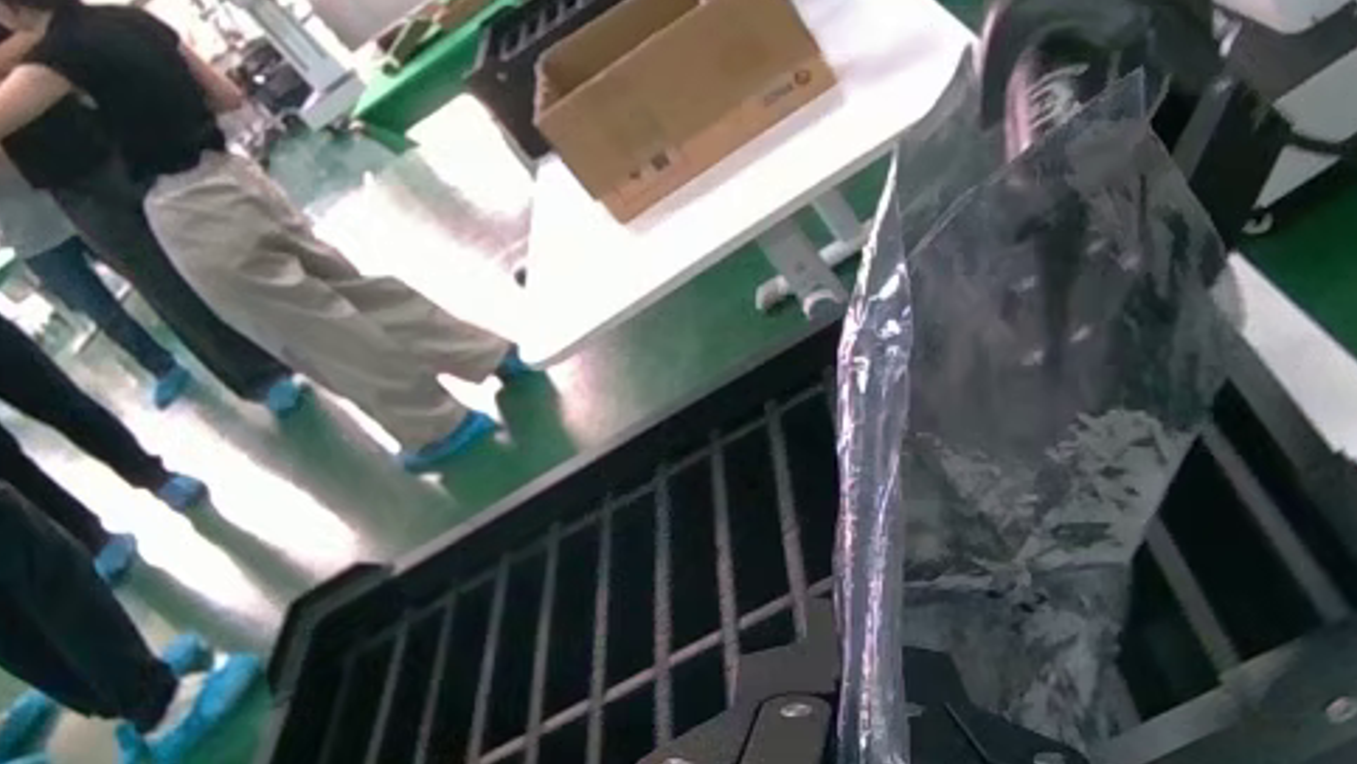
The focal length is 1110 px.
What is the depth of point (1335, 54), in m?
1.505
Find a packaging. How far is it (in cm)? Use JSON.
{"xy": [667, 82], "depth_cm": 122.0}
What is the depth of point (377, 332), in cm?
260.8
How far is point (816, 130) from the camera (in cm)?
119.3
